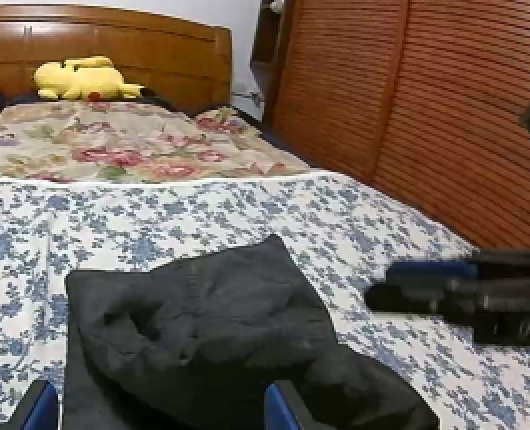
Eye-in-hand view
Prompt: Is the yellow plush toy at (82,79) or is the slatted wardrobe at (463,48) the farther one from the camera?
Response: the yellow plush toy

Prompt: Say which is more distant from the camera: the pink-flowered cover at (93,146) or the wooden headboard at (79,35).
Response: the wooden headboard

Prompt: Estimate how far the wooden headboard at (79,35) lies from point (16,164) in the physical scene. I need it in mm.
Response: 1090 mm

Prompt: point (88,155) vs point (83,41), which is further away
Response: point (83,41)

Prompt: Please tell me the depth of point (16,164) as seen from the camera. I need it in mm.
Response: 788 mm

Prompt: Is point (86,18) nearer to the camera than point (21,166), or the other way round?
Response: point (21,166)

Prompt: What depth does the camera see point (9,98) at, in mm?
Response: 1345 mm

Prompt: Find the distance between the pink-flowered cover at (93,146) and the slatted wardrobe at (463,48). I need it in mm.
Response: 1107 mm

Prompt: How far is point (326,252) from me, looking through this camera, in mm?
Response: 710 mm

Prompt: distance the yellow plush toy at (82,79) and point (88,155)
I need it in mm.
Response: 694 mm

